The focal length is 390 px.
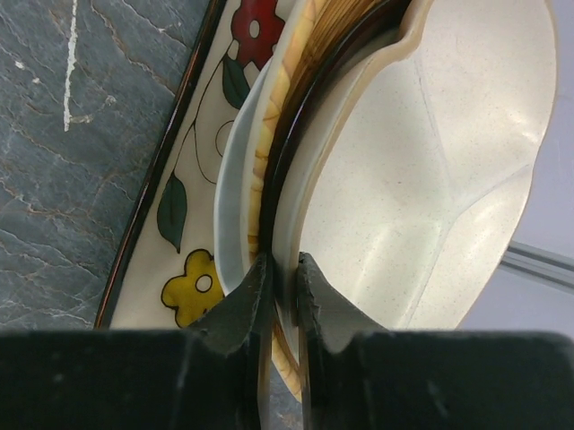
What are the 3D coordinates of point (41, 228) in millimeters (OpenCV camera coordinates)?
(-105, 6, 166)

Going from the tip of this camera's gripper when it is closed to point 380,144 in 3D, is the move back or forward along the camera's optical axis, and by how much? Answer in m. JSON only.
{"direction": "forward", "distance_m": 0.024}

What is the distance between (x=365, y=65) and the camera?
4.90 inches

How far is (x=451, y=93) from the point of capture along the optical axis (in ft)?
0.580

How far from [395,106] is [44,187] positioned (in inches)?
6.00

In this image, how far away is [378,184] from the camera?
184mm

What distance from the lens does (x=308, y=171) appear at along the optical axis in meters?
0.126

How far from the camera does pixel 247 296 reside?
0.319 feet

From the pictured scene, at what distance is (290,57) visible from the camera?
0.115 metres

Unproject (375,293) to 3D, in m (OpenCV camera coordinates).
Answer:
(0.046, 0.041, 0.202)

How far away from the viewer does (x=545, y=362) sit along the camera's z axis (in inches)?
1.30

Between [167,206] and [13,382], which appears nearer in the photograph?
[13,382]

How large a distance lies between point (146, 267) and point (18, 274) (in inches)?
2.03

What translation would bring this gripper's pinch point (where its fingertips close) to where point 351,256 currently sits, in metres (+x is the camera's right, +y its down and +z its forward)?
(0.032, 0.003, 0.042)

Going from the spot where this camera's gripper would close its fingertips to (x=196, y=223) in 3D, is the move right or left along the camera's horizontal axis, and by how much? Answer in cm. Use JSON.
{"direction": "left", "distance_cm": 4.7}

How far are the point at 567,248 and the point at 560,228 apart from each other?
29 millimetres

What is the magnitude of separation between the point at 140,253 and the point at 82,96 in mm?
72

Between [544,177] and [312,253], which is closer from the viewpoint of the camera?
[312,253]

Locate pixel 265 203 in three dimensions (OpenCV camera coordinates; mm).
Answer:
(-7, -4, 139)

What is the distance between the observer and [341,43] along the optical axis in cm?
12.9

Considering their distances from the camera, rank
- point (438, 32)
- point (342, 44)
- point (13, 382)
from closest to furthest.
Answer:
point (13, 382) → point (342, 44) → point (438, 32)

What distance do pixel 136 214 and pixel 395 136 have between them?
0.124 meters

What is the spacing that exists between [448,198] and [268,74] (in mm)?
131

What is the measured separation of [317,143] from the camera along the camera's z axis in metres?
0.125

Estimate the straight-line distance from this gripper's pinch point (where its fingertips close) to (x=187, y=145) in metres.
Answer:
0.074

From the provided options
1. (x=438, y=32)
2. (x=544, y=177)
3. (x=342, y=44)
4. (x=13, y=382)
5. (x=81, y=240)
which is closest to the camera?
(x=13, y=382)
